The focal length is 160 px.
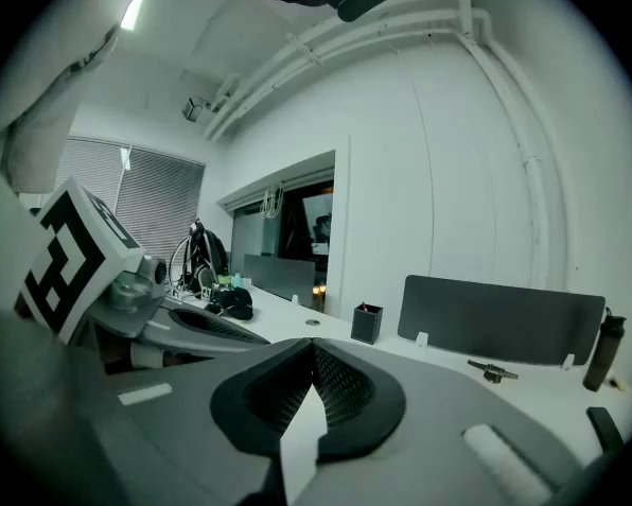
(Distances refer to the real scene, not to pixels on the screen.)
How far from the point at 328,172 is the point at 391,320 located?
3.764ft

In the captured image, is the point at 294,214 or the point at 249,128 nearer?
the point at 294,214

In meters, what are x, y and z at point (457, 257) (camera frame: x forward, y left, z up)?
(0.578, -0.628, -0.017)

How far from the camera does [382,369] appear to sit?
0.206 feet

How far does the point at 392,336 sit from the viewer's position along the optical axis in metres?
0.532

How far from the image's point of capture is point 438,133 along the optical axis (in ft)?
2.000

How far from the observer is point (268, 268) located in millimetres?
1014

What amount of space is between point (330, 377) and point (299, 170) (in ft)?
4.946

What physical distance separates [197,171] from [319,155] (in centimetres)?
220.3

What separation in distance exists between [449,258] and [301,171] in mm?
1291

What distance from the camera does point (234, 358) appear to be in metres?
0.068

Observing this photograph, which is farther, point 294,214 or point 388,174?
point 294,214

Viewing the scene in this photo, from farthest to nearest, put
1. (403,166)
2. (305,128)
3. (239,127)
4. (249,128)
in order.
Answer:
(239,127), (249,128), (305,128), (403,166)

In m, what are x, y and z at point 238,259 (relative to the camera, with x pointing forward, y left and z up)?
(2.305, 1.193, -0.096)

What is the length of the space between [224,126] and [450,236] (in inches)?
123.89

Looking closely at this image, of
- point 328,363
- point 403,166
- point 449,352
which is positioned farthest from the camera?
point 403,166

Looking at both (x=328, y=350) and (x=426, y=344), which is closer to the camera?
(x=328, y=350)

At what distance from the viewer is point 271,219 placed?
1.766 metres

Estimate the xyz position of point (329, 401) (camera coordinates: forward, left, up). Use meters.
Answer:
(0.081, -0.009, -0.096)

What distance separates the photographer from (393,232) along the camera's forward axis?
2.499 feet

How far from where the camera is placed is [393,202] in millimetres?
765

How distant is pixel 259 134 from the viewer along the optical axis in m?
1.700

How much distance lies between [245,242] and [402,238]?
6.666 feet
